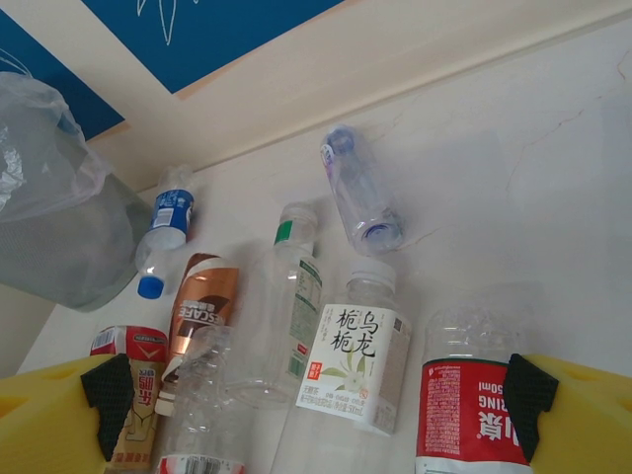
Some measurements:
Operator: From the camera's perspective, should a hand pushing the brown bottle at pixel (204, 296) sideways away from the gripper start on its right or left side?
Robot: right
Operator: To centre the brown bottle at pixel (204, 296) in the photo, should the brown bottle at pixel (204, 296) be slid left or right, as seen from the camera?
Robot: right
